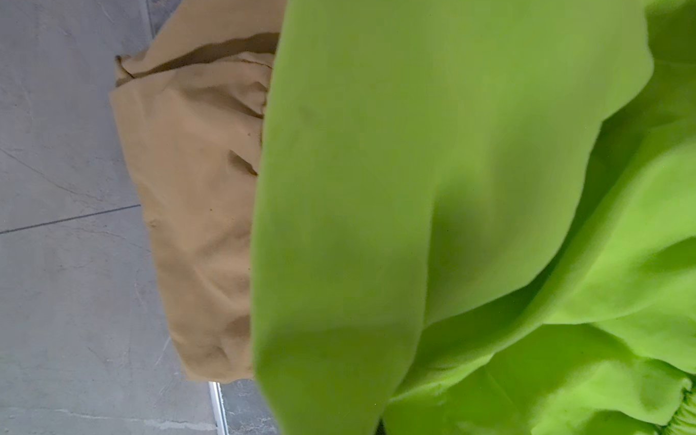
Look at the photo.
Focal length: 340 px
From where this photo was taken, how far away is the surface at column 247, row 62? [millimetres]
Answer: 200 mm
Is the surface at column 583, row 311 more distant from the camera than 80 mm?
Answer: yes
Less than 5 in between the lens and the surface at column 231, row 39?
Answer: no
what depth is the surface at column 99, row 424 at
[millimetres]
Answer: 352 mm
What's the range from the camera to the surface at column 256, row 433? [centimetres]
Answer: 35.4 cm
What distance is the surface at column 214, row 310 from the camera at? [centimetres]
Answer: 31.5 cm
